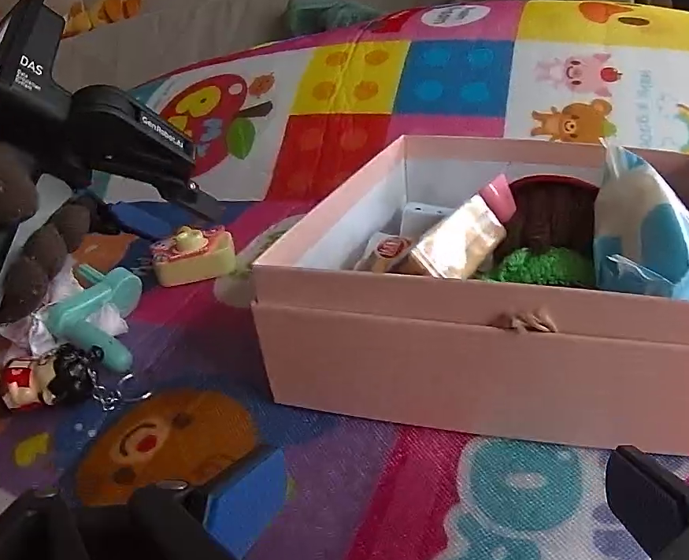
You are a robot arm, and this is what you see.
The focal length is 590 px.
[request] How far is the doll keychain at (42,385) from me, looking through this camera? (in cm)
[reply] 26.3 cm
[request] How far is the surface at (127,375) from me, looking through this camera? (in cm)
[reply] 29.4 cm
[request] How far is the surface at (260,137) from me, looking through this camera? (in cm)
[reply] 54.1 cm
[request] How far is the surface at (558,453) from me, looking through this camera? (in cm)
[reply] 20.8 cm
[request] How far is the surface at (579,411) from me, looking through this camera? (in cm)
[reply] 19.9 cm
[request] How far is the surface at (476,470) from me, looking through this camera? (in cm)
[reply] 20.8 cm
